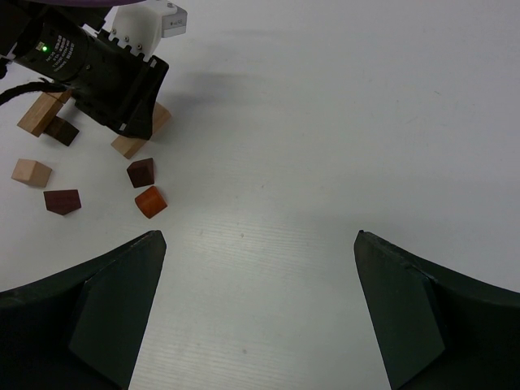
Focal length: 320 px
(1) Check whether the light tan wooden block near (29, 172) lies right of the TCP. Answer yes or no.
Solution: no
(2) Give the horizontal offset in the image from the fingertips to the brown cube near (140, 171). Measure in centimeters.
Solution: left: 15.6 centimetres
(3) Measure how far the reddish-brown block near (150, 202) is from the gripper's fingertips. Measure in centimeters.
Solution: 29.2 centimetres
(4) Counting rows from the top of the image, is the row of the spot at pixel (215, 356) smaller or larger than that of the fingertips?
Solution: larger
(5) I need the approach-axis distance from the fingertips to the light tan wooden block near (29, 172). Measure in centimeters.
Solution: 21.9 centimetres
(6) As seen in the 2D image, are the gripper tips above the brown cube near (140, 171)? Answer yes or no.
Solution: no
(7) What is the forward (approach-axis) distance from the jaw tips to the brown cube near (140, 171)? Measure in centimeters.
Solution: 21.6 centimetres
